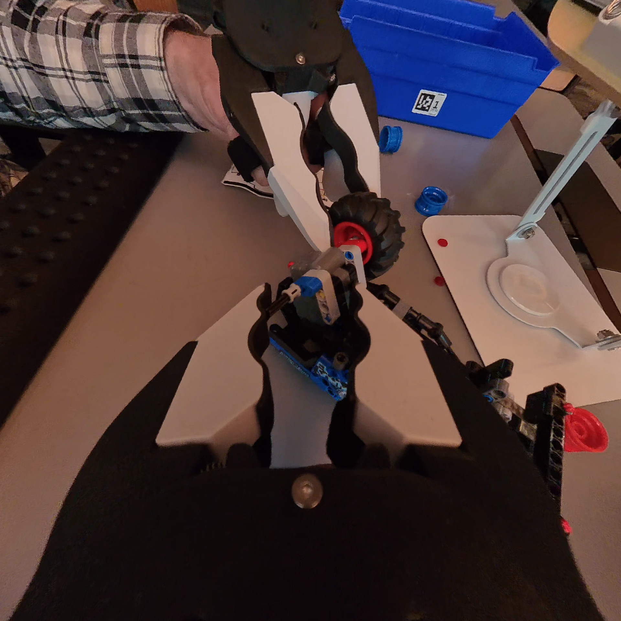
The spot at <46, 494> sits 6 inches from the camera.
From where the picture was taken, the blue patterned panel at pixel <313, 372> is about 7 inches away.
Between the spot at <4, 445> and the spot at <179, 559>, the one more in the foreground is the spot at <179, 559>.
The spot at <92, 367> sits 7 inches from the camera.
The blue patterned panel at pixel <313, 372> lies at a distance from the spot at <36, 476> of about 7 inches.
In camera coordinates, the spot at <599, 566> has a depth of 7 inches.
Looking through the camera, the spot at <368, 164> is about 7 inches away.
